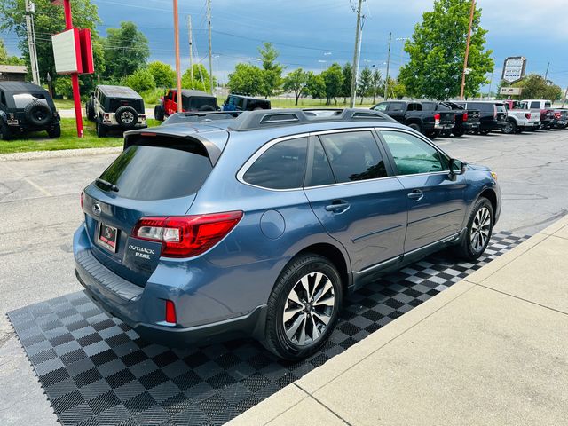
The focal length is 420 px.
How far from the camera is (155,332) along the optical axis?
97.6 inches

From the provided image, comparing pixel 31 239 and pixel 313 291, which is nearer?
pixel 313 291

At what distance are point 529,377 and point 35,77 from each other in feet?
124

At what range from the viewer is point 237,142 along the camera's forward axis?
2814 millimetres

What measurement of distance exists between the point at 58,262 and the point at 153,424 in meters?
3.21

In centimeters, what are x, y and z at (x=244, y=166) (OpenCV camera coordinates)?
(-26, -31, 275)

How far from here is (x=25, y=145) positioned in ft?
47.2

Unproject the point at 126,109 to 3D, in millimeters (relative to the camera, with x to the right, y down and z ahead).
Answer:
(-6370, -4181, 16953)

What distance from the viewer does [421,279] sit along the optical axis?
4.60m

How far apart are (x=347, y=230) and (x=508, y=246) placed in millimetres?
3598

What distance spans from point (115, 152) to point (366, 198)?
1361 centimetres

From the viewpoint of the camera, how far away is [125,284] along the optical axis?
2.71 metres

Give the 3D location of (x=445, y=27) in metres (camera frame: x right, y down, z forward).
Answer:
(14.59, -16.84, 37.97)

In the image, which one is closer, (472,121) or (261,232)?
(261,232)

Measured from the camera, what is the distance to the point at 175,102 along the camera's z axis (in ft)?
77.4

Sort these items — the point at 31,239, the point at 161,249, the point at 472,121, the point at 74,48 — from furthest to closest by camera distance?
the point at 472,121 > the point at 74,48 > the point at 31,239 > the point at 161,249

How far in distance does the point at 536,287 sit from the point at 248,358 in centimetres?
283

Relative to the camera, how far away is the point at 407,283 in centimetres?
450

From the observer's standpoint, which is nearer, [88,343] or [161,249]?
[161,249]

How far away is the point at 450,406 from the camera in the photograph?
95.0 inches

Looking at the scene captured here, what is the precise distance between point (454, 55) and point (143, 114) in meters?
31.5

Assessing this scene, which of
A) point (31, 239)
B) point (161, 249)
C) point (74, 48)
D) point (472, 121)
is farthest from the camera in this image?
point (472, 121)

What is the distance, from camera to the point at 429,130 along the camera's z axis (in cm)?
2128
